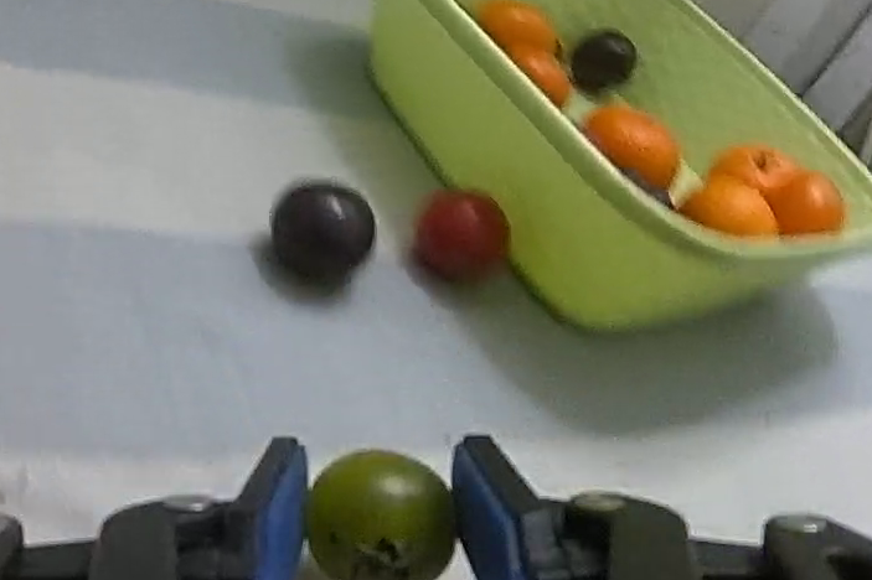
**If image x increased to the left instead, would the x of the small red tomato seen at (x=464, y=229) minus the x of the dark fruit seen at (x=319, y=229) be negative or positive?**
negative

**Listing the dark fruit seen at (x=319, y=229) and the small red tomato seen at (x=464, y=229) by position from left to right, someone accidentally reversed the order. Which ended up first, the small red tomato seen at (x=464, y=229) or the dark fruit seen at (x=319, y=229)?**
the small red tomato

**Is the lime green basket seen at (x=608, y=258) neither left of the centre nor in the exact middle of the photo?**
yes

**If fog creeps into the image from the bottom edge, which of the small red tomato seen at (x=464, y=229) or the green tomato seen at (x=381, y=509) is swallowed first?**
the green tomato

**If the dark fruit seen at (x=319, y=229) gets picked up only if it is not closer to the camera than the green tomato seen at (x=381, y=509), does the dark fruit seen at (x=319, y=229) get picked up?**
yes

